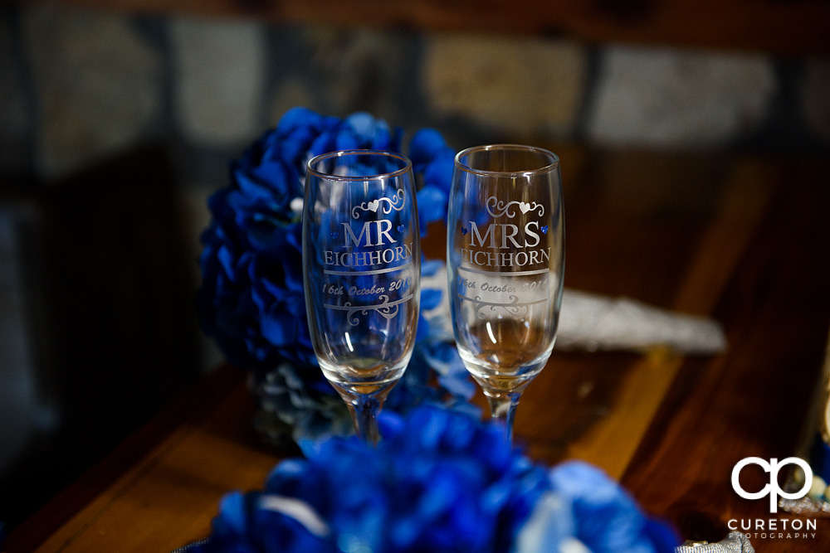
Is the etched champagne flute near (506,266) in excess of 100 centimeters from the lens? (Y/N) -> N
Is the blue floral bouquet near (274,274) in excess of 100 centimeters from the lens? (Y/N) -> N
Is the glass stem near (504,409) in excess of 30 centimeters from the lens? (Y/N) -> Y
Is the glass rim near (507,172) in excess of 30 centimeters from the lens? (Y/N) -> Y
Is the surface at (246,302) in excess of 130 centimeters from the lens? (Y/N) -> N
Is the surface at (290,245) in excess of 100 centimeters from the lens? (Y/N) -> N
